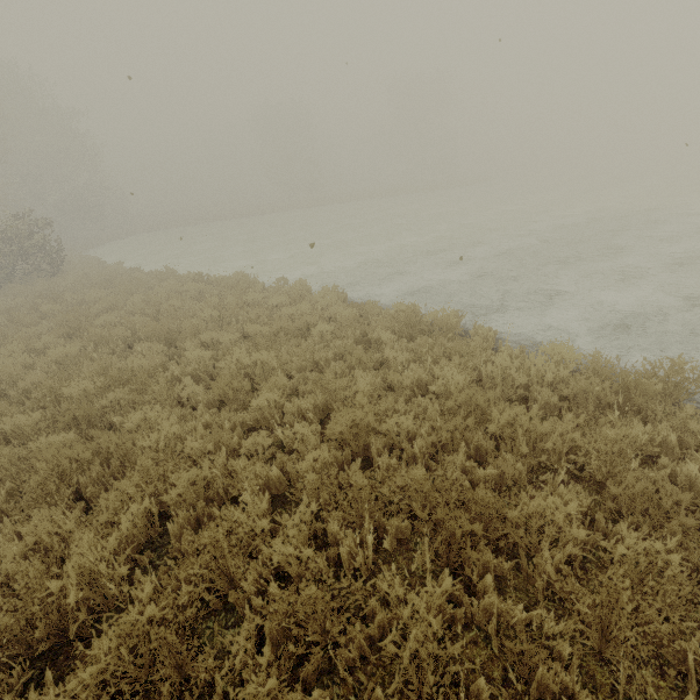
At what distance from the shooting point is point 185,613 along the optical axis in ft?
9.61

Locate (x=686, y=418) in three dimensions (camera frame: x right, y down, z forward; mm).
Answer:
(3691, 740, 4055)

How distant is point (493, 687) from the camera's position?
2506 mm

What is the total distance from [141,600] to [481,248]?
1521cm

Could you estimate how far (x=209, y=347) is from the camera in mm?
8587

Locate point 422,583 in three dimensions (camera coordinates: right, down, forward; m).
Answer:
(0.63, 2.02, 3.25)

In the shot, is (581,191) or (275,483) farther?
(581,191)

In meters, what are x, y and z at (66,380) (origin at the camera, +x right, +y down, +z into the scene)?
(-5.04, 0.54, 6.69)

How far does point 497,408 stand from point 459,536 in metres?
1.89

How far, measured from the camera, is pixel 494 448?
460 cm

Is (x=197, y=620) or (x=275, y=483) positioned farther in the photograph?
(x=275, y=483)

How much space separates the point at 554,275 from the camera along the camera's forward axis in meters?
10.7

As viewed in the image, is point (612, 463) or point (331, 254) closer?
point (612, 463)

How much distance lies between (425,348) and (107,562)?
15.6 ft

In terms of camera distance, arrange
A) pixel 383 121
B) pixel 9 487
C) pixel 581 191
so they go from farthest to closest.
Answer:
pixel 383 121
pixel 581 191
pixel 9 487

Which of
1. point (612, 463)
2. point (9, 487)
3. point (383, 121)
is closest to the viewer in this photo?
point (612, 463)

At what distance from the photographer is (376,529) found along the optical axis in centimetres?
379

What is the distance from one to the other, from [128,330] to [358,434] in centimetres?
761

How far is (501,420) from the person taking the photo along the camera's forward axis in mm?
4115

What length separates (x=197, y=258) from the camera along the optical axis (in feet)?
80.5
